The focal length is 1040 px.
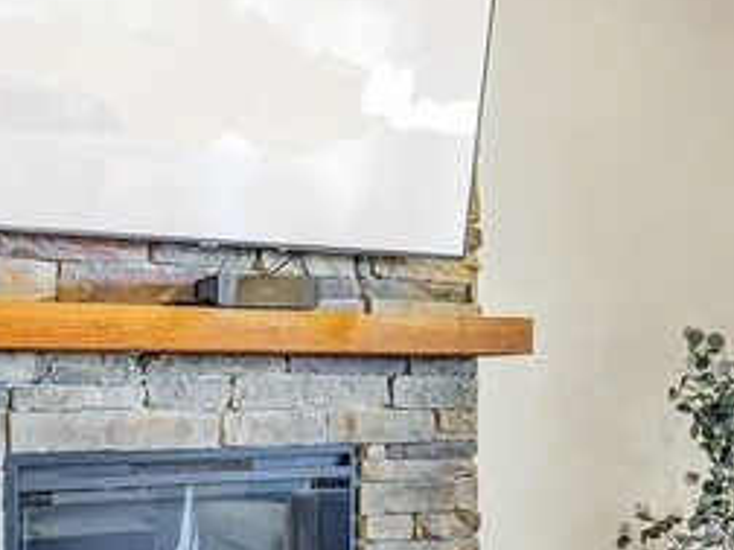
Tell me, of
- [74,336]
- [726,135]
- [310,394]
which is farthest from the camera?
[726,135]

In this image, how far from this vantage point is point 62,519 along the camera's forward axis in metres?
2.52

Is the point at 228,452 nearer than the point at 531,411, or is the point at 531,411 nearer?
the point at 228,452

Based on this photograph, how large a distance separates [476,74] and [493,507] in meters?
1.26

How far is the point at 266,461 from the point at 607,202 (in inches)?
55.2

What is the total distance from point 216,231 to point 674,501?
1.80 meters

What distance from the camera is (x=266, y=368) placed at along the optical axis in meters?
2.71

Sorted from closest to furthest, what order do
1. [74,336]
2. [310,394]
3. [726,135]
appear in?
[74,336], [310,394], [726,135]

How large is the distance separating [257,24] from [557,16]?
1088mm

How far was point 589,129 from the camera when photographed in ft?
10.9

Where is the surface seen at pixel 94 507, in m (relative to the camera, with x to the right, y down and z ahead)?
(-0.67, 0.58, 2.55)

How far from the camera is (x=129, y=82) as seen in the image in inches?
98.5

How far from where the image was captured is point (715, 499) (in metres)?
2.98

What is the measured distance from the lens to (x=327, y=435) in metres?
2.78

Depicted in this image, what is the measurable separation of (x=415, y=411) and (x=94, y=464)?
89 centimetres

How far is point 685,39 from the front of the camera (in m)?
3.54

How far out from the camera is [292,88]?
2.69m

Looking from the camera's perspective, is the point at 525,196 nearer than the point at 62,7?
No

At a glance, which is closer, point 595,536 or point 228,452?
point 228,452

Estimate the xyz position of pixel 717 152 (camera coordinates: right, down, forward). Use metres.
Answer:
(1.21, -0.42, 3.58)

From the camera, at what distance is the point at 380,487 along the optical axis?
283 cm

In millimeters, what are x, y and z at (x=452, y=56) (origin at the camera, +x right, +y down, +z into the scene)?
(240, -596, 2916)

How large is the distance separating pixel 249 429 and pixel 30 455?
0.54 meters
